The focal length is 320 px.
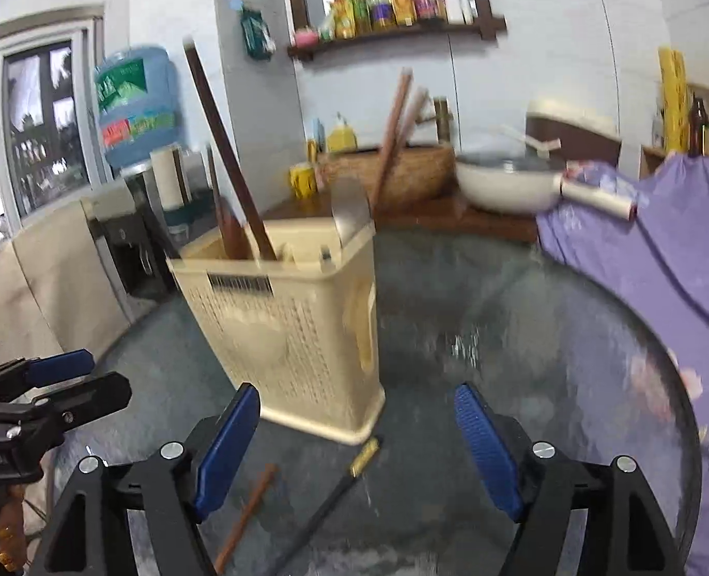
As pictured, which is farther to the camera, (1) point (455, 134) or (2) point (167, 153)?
(1) point (455, 134)

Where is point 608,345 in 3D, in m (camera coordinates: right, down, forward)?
(0.290, 0.062, 0.274)

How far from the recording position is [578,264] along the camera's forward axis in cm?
53.2

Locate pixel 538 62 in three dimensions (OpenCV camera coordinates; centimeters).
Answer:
(59.8, -74.9, 71.6)

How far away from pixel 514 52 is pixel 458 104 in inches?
11.53

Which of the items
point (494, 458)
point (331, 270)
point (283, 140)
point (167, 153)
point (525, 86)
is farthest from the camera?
point (283, 140)

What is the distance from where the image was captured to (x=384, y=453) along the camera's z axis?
225 mm

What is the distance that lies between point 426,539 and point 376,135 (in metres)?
1.16

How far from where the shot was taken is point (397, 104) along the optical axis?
0.17m

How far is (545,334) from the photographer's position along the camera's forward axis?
0.31m

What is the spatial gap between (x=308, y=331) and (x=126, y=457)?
25.5 centimetres

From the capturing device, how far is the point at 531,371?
0.27 m

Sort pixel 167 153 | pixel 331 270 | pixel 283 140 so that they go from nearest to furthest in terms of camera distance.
1. pixel 331 270
2. pixel 167 153
3. pixel 283 140

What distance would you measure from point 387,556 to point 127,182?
93.8 centimetres

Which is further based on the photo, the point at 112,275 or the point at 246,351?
the point at 112,275

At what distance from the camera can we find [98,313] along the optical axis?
0.87 m

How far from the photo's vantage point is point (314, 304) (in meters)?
0.17

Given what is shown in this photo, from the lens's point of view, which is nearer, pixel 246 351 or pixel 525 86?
pixel 246 351

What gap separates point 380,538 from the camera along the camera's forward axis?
6.40 inches

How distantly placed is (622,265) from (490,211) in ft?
1.09

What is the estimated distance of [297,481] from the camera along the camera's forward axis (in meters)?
0.21

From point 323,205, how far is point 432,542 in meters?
0.89

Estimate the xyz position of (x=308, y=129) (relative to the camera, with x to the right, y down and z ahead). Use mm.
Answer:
(-179, -623, 1135)
